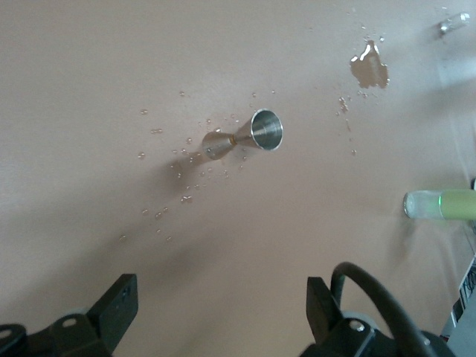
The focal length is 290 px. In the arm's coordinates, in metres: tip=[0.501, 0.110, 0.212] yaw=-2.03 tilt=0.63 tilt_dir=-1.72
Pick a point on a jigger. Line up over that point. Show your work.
Jigger: at (262, 133)
Where the gripper would land: (128, 249)
Offset right in the image ≈ 0.129 m
Offset up in the image ≈ 0.135 m
Image right, in the arm's axes = (cos(yaw), sin(yaw)) = (cos(-2.03), sin(-2.03)) = (-0.443, -0.896)
Image up, in the arm's axes = (-sin(yaw), cos(yaw)) = (0.896, -0.443)
Move = offset right * image right + offset up * image up = 0.129 * (-0.443, -0.896) + 0.135 * (0.896, -0.443) = (0.064, -0.175) m
New position = tip + move = (0.501, 0.110) + (0.064, -0.175) = (0.565, -0.065) m
Distance to move = sqrt(0.064^2 + (-0.175)^2) = 0.186 m
Lined up before the move (within 0.02 m)? 0.186 >= 0.02, so no
